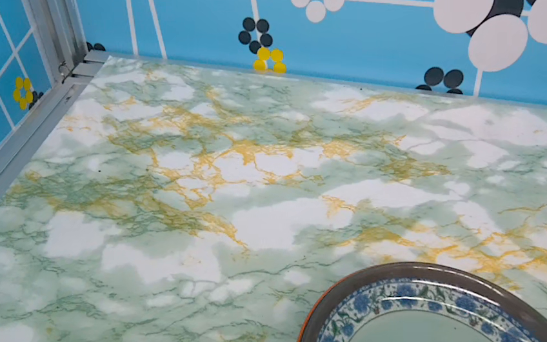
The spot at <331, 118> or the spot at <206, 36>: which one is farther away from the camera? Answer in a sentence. The farther one is the spot at <206, 36>.
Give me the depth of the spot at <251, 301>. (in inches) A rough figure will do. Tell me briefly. Depth: 11 inches.
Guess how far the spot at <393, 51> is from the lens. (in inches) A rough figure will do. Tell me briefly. 19 inches.
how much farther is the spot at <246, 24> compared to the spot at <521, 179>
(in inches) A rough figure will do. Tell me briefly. About 5 inches further away.
